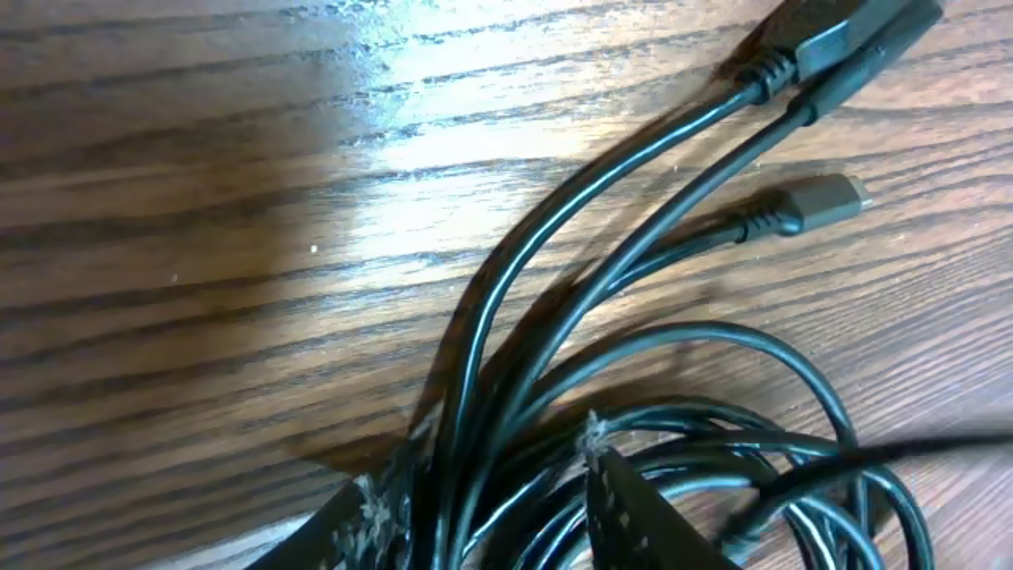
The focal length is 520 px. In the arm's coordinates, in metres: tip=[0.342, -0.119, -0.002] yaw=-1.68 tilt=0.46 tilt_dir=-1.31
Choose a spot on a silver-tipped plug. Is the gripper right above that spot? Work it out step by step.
Silver-tipped plug: at (820, 201)
Spot straight below the gripper: (494, 456)
Gap right in the image ≈ 0.080 m
Gap up in the image ≈ 0.045 m
Image right, in the arm's axes = (cos(yaw), sin(yaw)) = (cos(-1.68), sin(-1.68)) = (-0.109, -0.994)
Image up, in the arm's axes = (-sin(yaw), cos(yaw)) = (0.994, -0.109)
Move = gap right * image right + gap up * image up = 0.080 * (-0.109, -0.994) + 0.045 * (0.994, -0.109) = (0.036, -0.084) m
New position = tip + move = (0.342, -0.119) + (0.036, -0.084) = (0.378, -0.203) m
Length of the move = sqrt(0.036^2 + (-0.084)^2) = 0.091 m
Lined up (within 0.02 m)? 0.091 >= 0.02, so no
